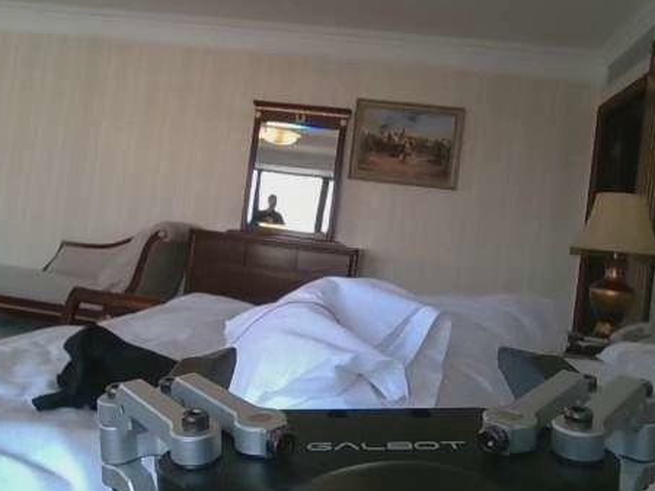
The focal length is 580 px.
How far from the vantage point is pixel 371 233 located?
13.479 feet

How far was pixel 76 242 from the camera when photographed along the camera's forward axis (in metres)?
4.302

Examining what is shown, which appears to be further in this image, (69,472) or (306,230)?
(306,230)

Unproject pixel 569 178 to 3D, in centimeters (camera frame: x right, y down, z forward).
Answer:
(168.9, -46.9, 394.6)

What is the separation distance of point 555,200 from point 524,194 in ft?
0.696

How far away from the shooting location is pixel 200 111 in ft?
13.942

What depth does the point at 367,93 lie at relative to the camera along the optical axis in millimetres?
4113

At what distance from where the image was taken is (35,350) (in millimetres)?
1169

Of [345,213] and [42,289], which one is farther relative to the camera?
[345,213]

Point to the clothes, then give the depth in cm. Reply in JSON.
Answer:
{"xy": [99, 363], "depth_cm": 89.2}

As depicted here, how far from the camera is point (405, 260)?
407.9cm

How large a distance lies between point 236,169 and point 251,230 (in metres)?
0.471

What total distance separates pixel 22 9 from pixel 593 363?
4.653 metres

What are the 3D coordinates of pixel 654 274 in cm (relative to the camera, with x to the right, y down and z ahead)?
(160.5, 14.3, 278.0)

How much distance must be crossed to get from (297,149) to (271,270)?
958 millimetres

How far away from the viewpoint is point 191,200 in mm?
4255

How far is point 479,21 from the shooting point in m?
3.658
